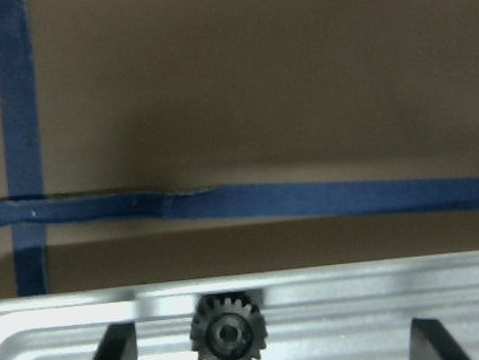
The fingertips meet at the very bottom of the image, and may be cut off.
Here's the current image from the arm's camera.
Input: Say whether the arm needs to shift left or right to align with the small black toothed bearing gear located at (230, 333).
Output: left
